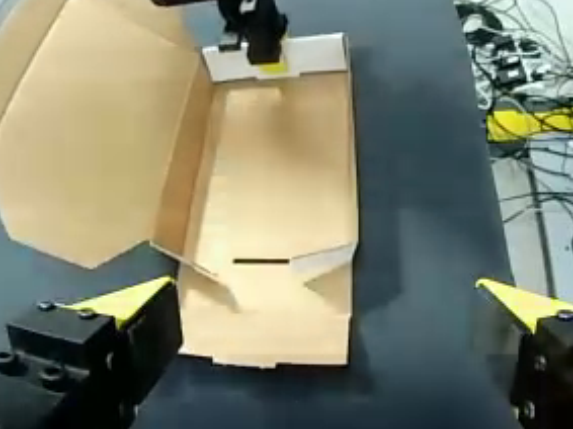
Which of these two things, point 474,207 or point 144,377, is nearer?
point 144,377

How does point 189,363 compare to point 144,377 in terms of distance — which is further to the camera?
point 189,363

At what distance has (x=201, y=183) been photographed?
1.198 ft

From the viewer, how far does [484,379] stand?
0.258 meters

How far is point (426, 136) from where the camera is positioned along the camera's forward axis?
13.19 inches

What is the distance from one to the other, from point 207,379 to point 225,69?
275 mm

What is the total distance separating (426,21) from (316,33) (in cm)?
11.4

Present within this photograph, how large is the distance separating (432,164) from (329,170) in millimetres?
83

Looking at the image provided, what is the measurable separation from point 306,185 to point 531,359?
272 mm

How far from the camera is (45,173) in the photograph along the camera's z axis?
24.5 centimetres

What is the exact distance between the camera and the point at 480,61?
1182mm

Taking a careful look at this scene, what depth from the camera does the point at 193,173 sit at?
0.363 m

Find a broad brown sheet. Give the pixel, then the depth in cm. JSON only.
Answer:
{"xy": [73, 122], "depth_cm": 26.6}

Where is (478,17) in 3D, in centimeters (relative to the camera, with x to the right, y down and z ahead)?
(67.2, -67.4, 126.9)

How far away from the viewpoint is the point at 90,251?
256mm

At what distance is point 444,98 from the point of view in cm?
34.5

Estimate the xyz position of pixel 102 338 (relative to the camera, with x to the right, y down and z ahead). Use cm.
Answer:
(-3.7, 2.6, 7.8)

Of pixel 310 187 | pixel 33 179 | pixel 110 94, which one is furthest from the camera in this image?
pixel 310 187
